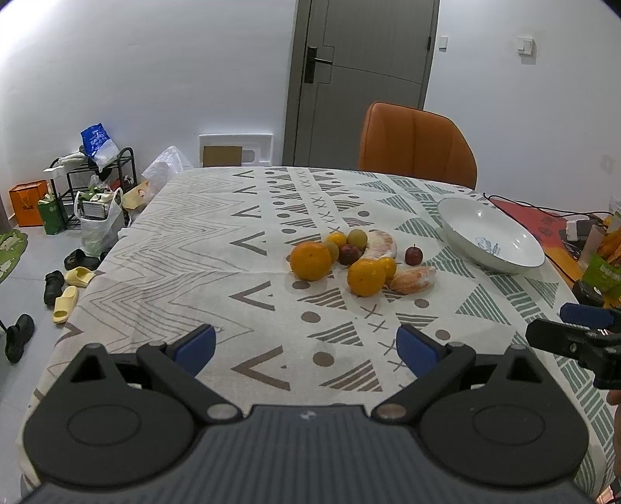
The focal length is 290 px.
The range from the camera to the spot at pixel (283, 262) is 32.7 cm.
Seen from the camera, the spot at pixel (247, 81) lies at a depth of 143.4 cm.
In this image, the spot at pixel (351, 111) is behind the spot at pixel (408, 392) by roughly 154.6 cm.
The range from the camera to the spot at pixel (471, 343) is 24.9 cm.
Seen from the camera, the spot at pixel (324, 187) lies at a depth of 52.0 cm.
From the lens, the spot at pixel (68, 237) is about 149.9 cm away.
